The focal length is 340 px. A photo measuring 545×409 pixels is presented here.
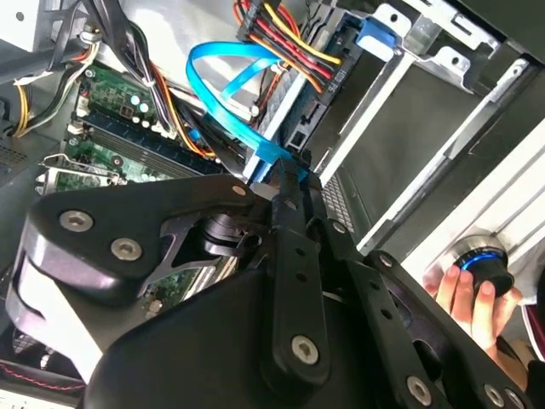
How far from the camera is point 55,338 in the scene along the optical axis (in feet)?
0.227

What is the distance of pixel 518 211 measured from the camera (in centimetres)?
39.1

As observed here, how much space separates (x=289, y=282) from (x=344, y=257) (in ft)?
0.127

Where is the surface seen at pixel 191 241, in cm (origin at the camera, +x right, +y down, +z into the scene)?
(-2.5, 1.2, 10.6)

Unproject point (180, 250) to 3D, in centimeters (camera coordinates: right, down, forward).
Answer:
(-2.8, 1.4, 10.4)

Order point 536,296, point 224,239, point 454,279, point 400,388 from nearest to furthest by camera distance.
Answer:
point 400,388 < point 224,239 < point 454,279 < point 536,296

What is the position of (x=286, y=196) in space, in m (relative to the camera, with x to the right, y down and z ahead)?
(0.006, -0.002, 0.123)

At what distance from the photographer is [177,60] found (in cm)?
30.4

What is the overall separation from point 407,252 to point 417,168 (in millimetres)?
58

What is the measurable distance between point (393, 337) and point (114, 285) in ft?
0.200

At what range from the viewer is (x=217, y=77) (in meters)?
0.311

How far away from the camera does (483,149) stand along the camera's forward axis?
161 mm

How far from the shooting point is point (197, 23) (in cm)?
28.9

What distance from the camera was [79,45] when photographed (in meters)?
0.258

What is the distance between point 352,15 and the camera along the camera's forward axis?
15.4 cm

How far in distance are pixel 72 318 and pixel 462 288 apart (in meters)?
0.426

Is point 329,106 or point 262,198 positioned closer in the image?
point 262,198

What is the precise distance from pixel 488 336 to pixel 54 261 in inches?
18.52

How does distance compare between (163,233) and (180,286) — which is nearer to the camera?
(163,233)

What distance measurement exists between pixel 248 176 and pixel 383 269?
103 millimetres

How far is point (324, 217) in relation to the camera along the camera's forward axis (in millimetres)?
129

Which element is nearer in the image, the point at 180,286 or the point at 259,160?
the point at 259,160

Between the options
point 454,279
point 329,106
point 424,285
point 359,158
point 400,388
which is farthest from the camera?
point 424,285
